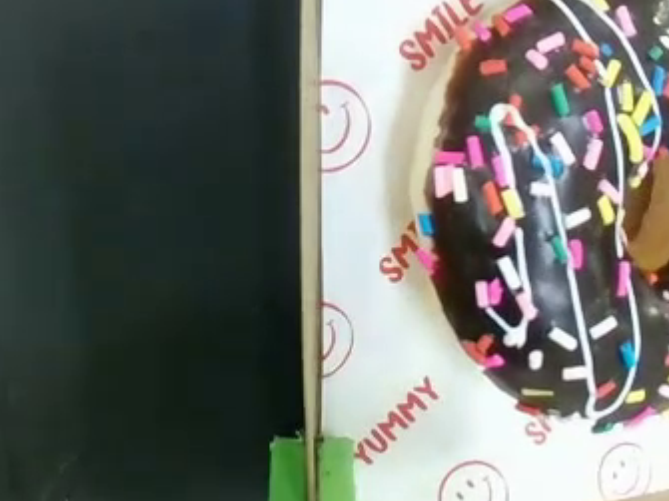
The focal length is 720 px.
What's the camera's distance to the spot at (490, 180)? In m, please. 0.12m
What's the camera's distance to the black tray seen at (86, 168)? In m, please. 0.14m
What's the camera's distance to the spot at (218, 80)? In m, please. 0.14m
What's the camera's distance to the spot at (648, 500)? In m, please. 0.16m
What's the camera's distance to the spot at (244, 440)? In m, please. 0.16m
